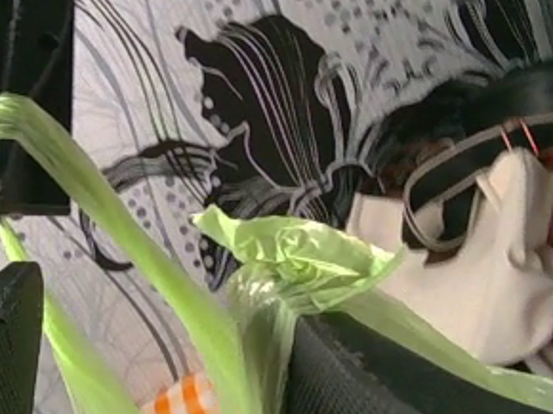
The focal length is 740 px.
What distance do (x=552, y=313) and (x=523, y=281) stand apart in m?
0.042

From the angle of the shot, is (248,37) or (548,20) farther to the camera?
(548,20)

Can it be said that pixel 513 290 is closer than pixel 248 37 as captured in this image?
Yes

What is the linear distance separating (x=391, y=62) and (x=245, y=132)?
19.7cm

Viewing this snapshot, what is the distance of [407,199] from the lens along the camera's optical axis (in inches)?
33.48

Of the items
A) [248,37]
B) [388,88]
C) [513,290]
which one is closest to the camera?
[513,290]

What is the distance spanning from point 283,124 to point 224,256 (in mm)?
181

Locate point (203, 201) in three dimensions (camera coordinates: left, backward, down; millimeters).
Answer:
(90, -895, -7)

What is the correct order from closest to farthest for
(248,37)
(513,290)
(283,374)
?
1. (283,374)
2. (513,290)
3. (248,37)

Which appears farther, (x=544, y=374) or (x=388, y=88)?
(x=388, y=88)

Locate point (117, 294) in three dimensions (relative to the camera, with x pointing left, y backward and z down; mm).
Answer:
(197, -902, 108)

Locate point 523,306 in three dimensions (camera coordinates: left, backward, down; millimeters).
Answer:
(-220, -722, 89)

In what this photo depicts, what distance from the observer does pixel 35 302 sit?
134 mm

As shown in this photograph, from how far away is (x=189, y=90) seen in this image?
32.67 inches

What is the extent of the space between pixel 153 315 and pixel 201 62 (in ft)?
1.073

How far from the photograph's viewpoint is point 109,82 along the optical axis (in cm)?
79.0

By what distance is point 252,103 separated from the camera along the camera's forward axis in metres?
0.867

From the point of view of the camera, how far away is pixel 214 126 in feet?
2.821

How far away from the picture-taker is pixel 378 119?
3.089 feet

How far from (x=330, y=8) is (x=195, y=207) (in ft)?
0.911

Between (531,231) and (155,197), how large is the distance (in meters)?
0.399

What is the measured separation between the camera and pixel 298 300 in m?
0.118

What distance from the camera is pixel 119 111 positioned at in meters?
0.807
